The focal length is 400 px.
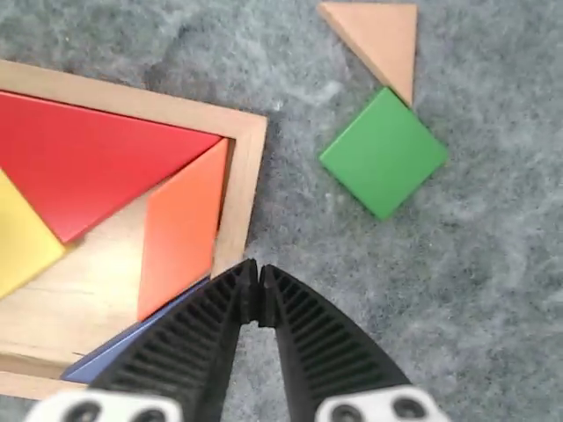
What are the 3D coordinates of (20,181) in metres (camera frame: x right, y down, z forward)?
(-0.089, -0.009, 0.139)

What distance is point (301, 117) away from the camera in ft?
0.50

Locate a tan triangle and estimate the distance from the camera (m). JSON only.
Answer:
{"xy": [377, 37], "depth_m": 0.142}

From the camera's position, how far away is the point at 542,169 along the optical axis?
16.1cm

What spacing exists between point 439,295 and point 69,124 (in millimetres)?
155

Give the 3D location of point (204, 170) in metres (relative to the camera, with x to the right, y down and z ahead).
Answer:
(-0.026, -0.013, 0.144)

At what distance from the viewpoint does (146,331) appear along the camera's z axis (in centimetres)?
9.4

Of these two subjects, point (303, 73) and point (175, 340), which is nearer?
point (175, 340)

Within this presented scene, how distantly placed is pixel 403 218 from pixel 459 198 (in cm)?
2.4

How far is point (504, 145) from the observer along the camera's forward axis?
15.9 centimetres

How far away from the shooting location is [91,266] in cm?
15.5

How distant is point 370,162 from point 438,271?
0.06 meters

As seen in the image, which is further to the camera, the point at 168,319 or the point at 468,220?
the point at 468,220

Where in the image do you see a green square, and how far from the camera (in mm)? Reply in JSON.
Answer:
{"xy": [384, 152], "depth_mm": 149}

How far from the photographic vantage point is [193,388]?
8.0 centimetres

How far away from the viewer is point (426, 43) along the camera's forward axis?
0.497ft

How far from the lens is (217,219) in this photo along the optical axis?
147 mm

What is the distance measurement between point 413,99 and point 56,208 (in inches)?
5.40
